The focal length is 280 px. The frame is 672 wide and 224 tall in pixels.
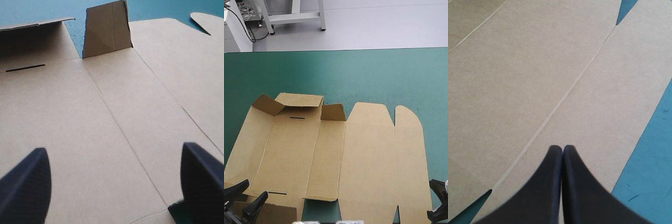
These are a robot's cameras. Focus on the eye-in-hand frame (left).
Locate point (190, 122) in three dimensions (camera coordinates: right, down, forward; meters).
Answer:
(0.109, 0.015, 0.386)

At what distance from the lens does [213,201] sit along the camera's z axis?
89 millimetres

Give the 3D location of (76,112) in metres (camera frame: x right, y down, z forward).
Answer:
(-0.048, 0.001, 0.382)

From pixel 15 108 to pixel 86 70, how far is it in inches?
5.20

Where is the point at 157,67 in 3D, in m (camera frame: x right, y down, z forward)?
(0.079, -0.076, 0.472)

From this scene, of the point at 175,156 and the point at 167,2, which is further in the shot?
the point at 167,2

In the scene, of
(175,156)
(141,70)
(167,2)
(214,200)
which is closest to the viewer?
(214,200)

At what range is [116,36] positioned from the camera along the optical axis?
1.566 feet

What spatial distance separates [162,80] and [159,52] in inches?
3.36

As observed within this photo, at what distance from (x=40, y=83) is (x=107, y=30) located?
145 mm

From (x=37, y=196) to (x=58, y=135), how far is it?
252 millimetres

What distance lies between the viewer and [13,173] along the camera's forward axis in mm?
96

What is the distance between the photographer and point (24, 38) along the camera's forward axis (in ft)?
1.650

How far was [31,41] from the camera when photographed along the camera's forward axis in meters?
0.497

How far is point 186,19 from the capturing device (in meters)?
0.612

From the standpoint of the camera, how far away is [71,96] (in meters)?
0.405

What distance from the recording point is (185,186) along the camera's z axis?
0.382 feet

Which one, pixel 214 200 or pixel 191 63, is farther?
pixel 191 63

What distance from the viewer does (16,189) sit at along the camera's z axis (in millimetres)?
86

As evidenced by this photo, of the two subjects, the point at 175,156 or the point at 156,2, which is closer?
the point at 175,156

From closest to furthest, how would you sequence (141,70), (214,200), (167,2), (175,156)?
(214,200) < (175,156) < (141,70) < (167,2)

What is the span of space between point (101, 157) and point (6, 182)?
24.7 centimetres

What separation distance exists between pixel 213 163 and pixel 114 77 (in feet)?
1.162
